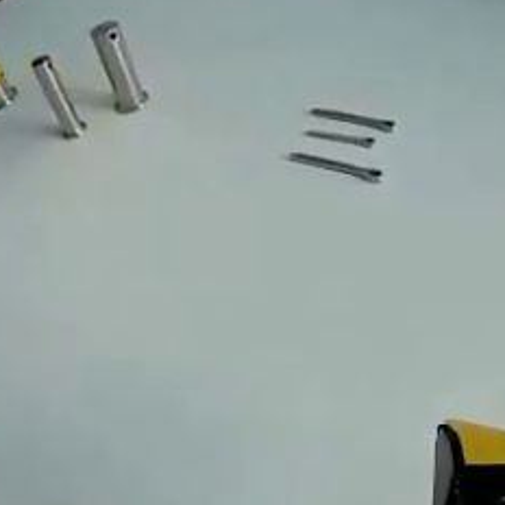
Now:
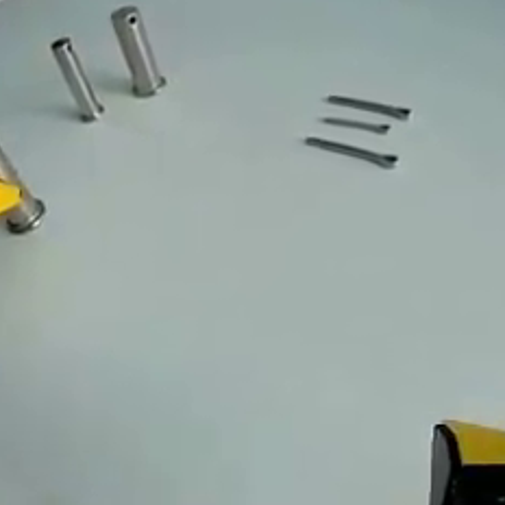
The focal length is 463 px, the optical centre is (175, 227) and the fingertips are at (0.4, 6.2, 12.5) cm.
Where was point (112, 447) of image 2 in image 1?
[102, 459]
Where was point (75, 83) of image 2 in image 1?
[56, 100]
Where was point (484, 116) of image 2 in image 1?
[471, 123]
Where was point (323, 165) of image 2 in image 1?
[308, 179]
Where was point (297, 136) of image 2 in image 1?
[281, 150]
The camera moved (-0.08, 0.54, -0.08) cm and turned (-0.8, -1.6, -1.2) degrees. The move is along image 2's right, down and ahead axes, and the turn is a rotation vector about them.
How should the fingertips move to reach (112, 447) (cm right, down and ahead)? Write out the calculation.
In image 1: (102, 459)
Lens distortion: too large to triangulate
Depth by eye ≈ 16.9 cm
Right of the camera ≈ -2.5 cm
Down from the camera ≈ 8.8 cm
Offset = (right, down, depth) - fingertips = (-2.5, 8.8, 16.9) - (0.4, 6.2, 12.5) = (-2.9, 2.6, 4.4) cm
Between the fingers? no
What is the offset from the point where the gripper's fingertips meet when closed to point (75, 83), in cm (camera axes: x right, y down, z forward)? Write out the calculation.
In image 1: (56, 100)
Lens distortion: small
Without the rotation = (56, 100) rotated by (0.8, 1.6, 1.2) degrees = (72, 92)
Shift in y = 92 - 83 = 9 px, too small to triangulate
Depth by eye ≈ 30.1 cm
Right of the camera ≈ -6.9 cm
Down from the camera ≈ -9.8 cm
Offset = (right, down, depth) - fingertips = (-6.9, -9.8, 30.1) - (0.4, 6.2, 12.5) = (-7.3, -16.0, 17.6) cm
Between the fingers? no
